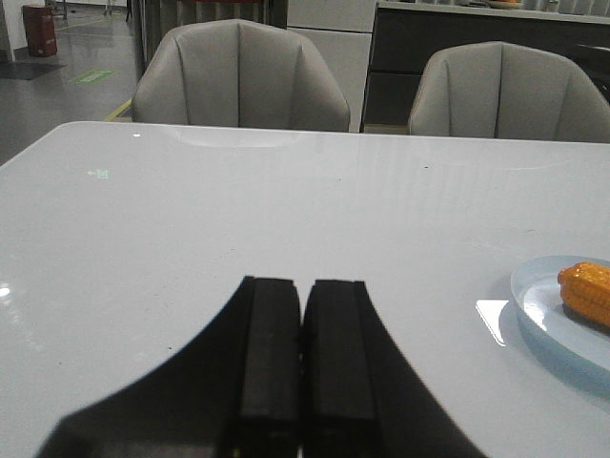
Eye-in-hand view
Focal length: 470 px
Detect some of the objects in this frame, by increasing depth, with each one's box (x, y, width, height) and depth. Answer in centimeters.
- orange corn cob: [558, 261, 52, 65], 40.3 cm
- light blue plate: [511, 256, 99, 117], 45.7 cm
- beige upholstered chair: [409, 42, 201, 100], 111.9 cm
- beige upholstered chair: [132, 19, 218, 112], 115.6 cm

